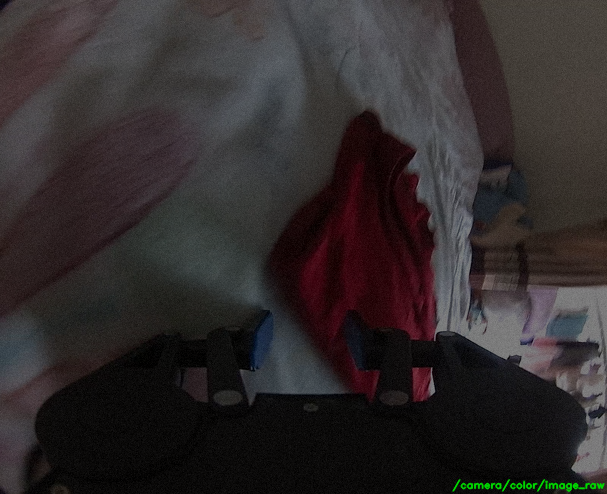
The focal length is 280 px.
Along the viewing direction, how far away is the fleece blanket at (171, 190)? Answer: 9.4 centimeters
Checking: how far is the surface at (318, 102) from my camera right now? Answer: 20.1 centimeters
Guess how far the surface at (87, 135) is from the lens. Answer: 6.5 centimeters
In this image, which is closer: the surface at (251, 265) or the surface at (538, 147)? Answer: the surface at (251, 265)
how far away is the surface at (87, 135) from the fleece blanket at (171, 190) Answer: 3.9 centimeters
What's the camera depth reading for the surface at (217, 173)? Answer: 11.2 centimeters
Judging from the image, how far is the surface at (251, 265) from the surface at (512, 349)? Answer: 279.5 centimeters
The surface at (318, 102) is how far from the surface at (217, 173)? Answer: 13.1 centimeters
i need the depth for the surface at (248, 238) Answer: 12.6 centimeters
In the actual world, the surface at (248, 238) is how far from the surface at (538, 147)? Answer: 238.1 centimeters
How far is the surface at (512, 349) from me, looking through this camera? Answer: 197.0 centimeters
